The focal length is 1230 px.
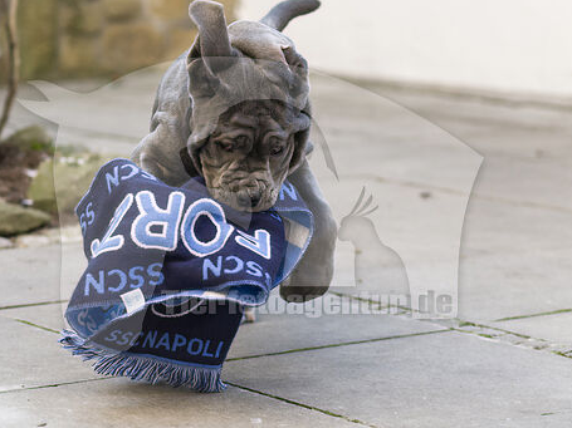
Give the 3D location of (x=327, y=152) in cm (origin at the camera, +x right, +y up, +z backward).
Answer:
(18, 26, -524)

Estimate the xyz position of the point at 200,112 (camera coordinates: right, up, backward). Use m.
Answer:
(-0.30, 0.35, -4.26)

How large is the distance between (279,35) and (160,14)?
9.27m

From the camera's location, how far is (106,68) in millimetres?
13552

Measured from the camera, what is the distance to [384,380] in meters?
4.61

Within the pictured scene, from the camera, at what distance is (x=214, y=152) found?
4291 millimetres

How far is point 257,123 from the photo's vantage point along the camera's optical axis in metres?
4.19

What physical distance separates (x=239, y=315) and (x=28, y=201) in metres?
3.19

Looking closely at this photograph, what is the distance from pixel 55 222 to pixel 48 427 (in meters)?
3.22

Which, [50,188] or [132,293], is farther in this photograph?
[50,188]

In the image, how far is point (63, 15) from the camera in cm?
1331

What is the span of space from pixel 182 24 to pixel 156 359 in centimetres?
953

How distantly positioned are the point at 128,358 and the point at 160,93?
41.4 inches

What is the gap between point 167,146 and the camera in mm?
4498

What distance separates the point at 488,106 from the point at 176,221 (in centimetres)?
817

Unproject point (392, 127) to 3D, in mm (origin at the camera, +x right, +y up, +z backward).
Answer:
(932, 757, -10741)

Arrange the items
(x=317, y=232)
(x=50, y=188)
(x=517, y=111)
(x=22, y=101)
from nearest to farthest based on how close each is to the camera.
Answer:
(x=317, y=232) → (x=22, y=101) → (x=50, y=188) → (x=517, y=111)

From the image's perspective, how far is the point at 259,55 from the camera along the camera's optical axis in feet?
14.1

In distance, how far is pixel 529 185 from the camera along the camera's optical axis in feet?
27.9

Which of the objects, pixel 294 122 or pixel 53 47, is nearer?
pixel 294 122

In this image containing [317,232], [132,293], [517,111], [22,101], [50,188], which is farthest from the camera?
[517,111]

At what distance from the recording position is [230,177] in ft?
14.0

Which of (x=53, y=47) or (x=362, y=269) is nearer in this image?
(x=362, y=269)
